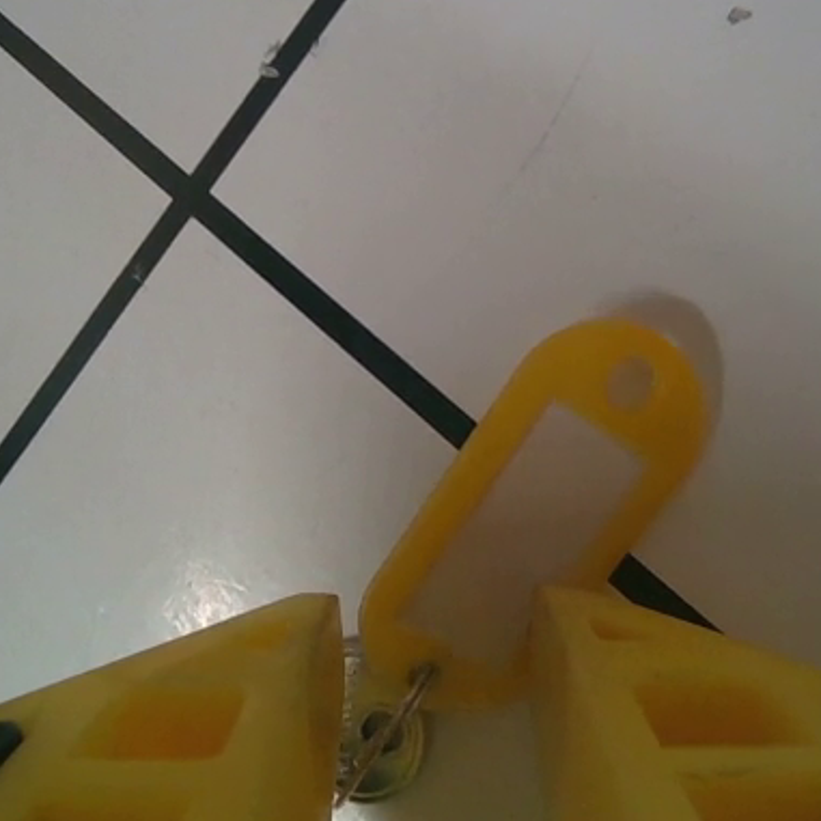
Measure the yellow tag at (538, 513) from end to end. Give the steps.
Physical size ≈ 4.6 cm
Endpoints: (435, 663), (661, 337)
Apparent size = √((661 - 435)² + (663 - 337)²) = 397 px
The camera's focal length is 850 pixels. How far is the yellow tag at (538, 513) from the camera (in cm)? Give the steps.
Depth = focal length · physical size / apparent size = 850 · 4.6 / 397 = 9.8 cm
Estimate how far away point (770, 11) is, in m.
0.10
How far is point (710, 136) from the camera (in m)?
0.10
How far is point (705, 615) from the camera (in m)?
0.09
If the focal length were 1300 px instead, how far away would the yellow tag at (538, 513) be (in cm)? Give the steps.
Depth = focal length · physical size / apparent size = 1300 · 4.6 / 397 = 15.1 cm
